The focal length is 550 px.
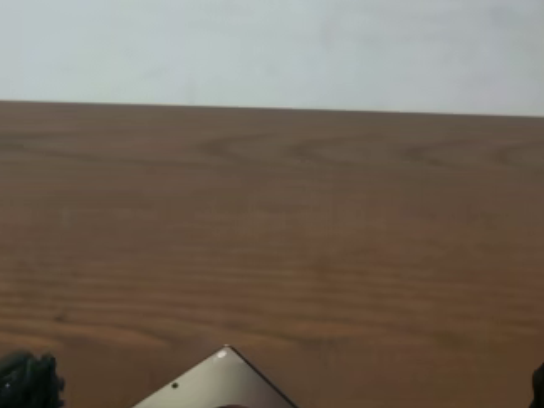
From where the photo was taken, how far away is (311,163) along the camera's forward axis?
20.14 inches

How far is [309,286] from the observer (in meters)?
0.37

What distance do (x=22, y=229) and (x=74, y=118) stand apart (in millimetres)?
195

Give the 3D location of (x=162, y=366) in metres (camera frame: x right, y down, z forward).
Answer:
(-0.060, 0.090, 0.307)

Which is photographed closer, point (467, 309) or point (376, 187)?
point (467, 309)

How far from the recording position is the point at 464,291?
0.37 m

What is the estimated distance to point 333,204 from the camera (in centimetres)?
45.3

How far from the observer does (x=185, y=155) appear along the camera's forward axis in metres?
0.51

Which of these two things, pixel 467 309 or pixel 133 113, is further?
pixel 133 113

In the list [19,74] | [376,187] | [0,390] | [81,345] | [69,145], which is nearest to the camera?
[0,390]

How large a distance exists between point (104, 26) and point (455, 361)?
46.3cm

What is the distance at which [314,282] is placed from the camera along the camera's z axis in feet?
1.22

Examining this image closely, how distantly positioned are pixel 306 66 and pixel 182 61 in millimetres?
134

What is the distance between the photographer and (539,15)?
0.57 m

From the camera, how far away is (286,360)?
0.31 meters

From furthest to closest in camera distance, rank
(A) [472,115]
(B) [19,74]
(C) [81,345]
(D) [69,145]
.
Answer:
(A) [472,115]
(B) [19,74]
(D) [69,145]
(C) [81,345]

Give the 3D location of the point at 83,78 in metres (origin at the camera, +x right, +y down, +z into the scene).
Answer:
(-0.202, -0.136, 0.592)

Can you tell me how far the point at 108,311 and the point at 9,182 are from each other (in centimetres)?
18.8

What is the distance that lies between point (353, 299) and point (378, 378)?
0.06 m

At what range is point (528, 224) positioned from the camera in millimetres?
440

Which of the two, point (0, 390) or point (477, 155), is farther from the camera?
point (477, 155)

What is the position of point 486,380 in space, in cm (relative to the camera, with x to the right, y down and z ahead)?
(12.1, 10.0, 30.5)
